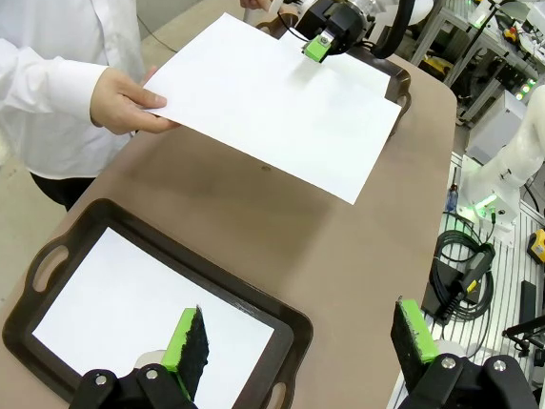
Determine whether point (233,114) is positioned at a distance of less than 60 centimeters from the camera.
Yes
Compute the depth of point (211,11) in camera coordinates.
Somewhere near 233.1 centimeters.
So how far away from us is point (446,123) in this picture?
I'd estimate 81.5 centimeters.
Judge whether point (144,47) lies more than 500 centimeters away from the camera.
No
Give me the direct distance from point (477,60) to point (294,316).
Just about 253.6 centimeters.
Quick one: point (294,316) nearer the lens than point (477,60)?
Yes
